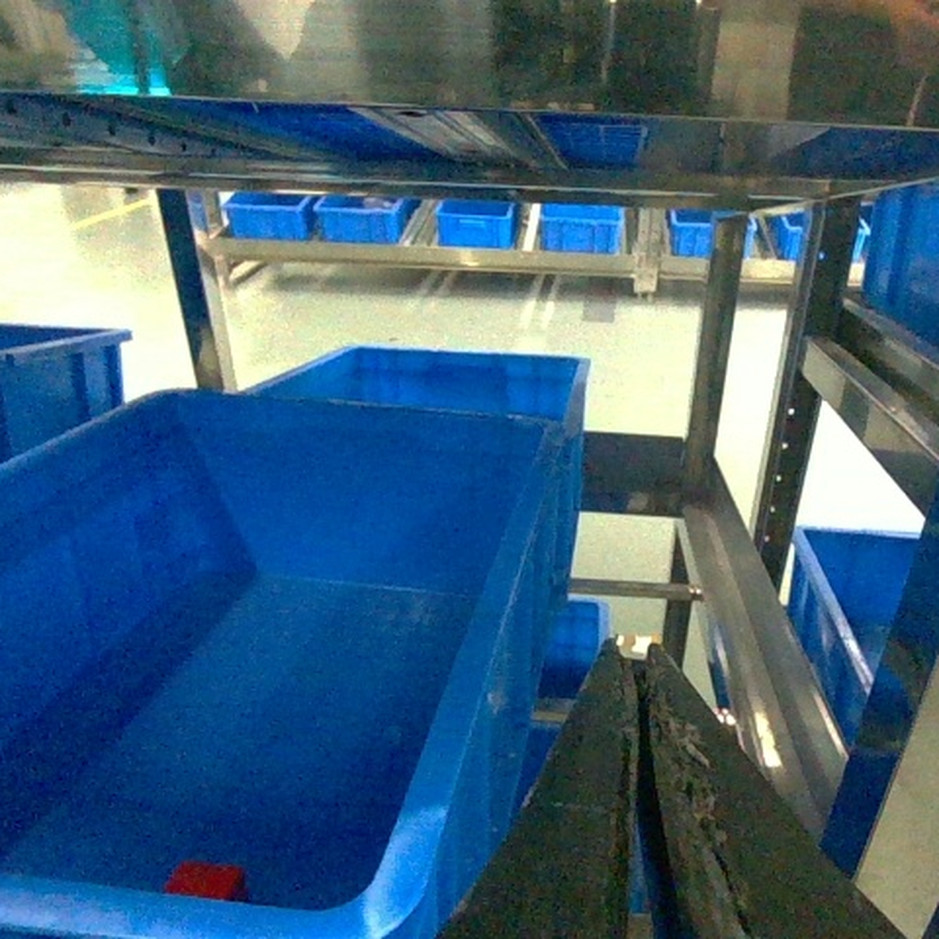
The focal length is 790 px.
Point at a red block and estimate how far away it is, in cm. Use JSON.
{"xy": [196, 879], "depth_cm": 35.8}
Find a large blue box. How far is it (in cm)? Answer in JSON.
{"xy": [491, 382], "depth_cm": 104.6}
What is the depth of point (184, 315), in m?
0.999
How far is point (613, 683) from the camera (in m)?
0.086
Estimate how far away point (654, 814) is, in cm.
8.7
